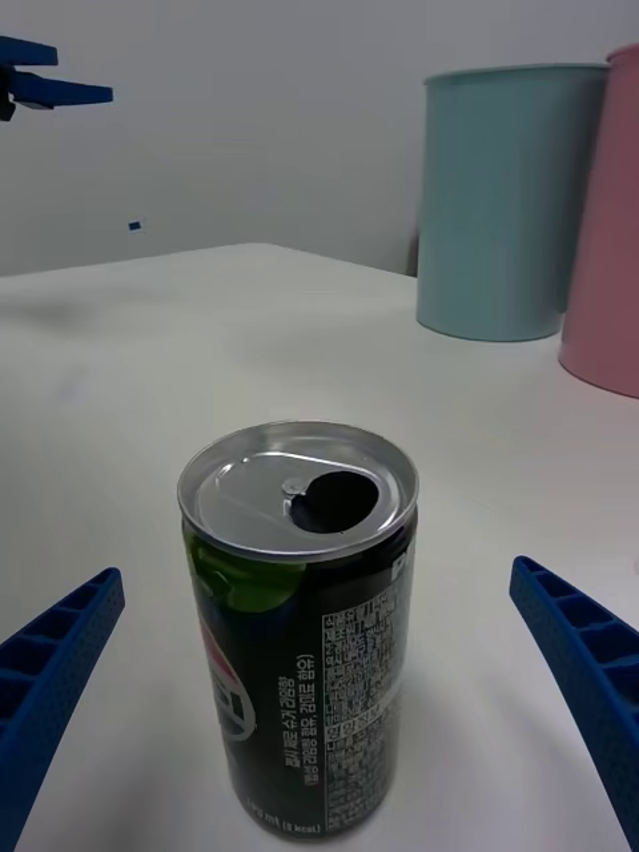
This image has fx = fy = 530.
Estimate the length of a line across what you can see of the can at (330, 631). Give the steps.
True span ≈ 4.7 cm
Edge pixels: (201, 631), (406, 631)
Span in the image = 406 - 201 = 205 px
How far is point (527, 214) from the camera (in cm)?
44.1
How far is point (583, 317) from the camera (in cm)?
40.2
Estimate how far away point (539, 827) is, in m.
0.142
